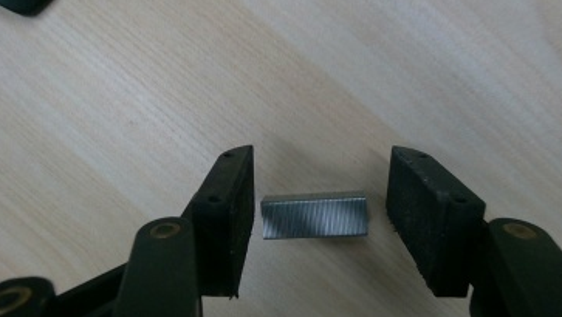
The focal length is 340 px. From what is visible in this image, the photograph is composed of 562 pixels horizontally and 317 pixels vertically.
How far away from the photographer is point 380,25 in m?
0.108

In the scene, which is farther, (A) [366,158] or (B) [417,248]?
(A) [366,158]

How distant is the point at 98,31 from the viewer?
12.2 cm

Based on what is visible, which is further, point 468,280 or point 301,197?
point 301,197

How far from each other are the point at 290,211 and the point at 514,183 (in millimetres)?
74

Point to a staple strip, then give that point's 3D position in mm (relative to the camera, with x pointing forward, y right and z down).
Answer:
(316,215), at (107, 11, 18)

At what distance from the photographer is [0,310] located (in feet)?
0.172

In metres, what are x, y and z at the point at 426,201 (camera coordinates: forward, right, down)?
(0.074, 0.032, 0.010)

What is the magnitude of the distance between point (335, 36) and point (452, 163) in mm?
58

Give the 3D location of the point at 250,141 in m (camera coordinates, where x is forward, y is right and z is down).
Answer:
(0.118, -0.011, -0.006)

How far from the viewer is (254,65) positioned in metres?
0.115

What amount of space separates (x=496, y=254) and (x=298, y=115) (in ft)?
0.236

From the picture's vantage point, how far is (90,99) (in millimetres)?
125

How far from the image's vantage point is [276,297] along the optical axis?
12.2cm

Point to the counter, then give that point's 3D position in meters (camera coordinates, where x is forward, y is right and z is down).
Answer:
[119, 105], at (0.123, -0.058, -0.019)

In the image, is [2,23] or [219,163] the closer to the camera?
[219,163]

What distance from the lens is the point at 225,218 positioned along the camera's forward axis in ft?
0.225

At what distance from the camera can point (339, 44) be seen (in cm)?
11.1

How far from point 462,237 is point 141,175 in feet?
0.347
